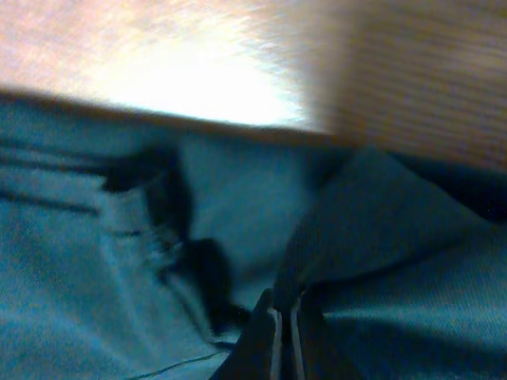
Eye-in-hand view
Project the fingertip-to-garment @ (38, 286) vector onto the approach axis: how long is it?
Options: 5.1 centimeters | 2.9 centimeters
2.9 centimeters
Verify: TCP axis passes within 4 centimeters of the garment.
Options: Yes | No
No
